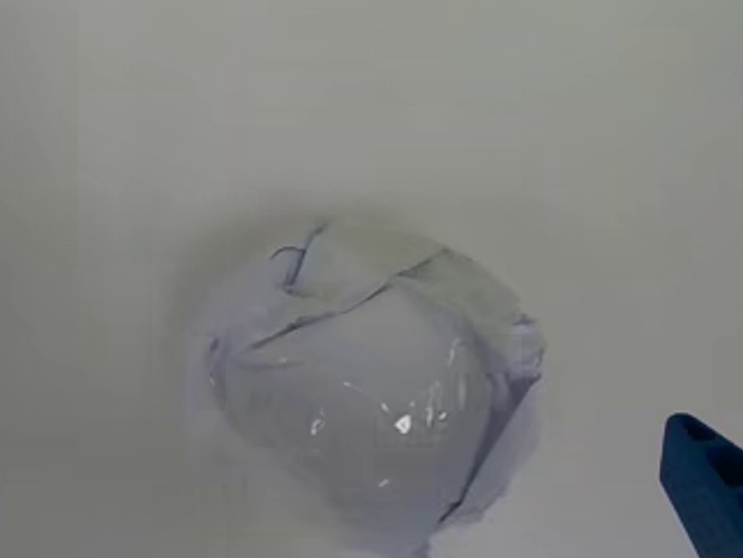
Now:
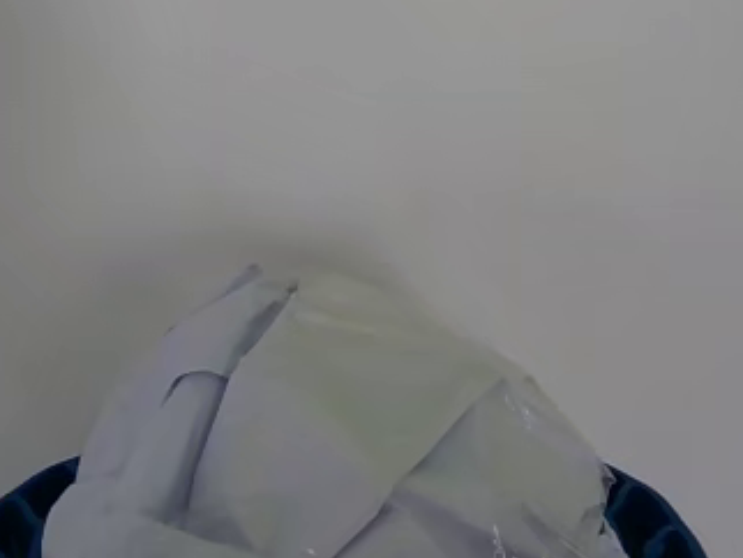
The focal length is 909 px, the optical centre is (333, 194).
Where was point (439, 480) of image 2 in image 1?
[434, 292]
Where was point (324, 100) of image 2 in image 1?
[369, 141]
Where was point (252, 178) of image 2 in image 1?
[325, 185]
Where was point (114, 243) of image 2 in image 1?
[243, 218]
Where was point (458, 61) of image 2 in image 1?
[451, 120]
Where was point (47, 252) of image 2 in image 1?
[205, 222]
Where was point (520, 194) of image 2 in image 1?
[488, 201]
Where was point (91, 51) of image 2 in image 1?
[230, 108]
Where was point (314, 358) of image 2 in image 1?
[373, 242]
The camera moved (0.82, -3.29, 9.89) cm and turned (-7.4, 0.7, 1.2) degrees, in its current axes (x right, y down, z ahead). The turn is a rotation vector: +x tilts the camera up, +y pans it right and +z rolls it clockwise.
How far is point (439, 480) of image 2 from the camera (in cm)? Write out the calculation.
Match in image 1: (434, 292)
Lens distortion: small
Without the rotation = (434, 292) rotated by (7.4, -0.7, -1.2) degrees = (423, 172)
Shift in y = 172 - 480 = -308 px
Pixels from centre = 172 - 194 = -22 px
Depth = (focal length * move down - pixels from centre * move ahead) / shift = (909 * (-3.29) - (-22) * 9.89) / (-308) = (-2990.61 - (-217.58)) / (-308) = -2773.03 / (-308) = 9.0 cm
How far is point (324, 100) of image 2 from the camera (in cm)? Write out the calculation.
Match in image 1: (369, 141)
Lens distortion: small
Without the rotation = (369, 141) rotated by (7.4, -0.7, -1.2) degrees = (356, 21)
Shift in y = 21 - 100 = -79 px
Pixels from centre = 21 - 194 = -173 px
Depth = (focal length * move down - pixels from centre * move ahead) / shift = (909 * (-3.29) - (-173) * 9.89) / (-79) = (-2990.61 - (-1710.97)) / (-79) = -1279.64 / (-79) = 16.2 cm
